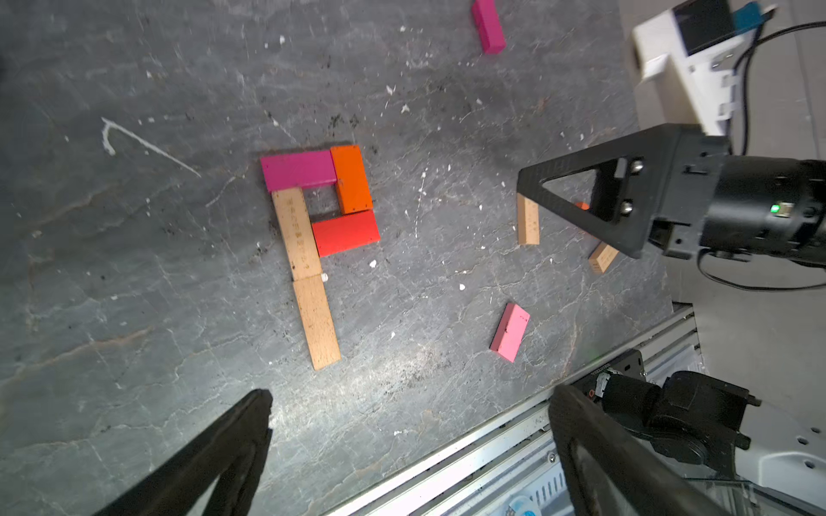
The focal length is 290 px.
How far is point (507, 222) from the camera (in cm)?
38.2
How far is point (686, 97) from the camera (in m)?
0.181
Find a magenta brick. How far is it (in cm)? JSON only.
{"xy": [297, 169], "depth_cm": 25.7}
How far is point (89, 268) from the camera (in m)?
0.205
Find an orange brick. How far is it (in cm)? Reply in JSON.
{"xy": [352, 178], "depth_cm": 27.8}
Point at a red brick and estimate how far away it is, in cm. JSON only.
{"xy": [346, 232], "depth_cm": 27.1}
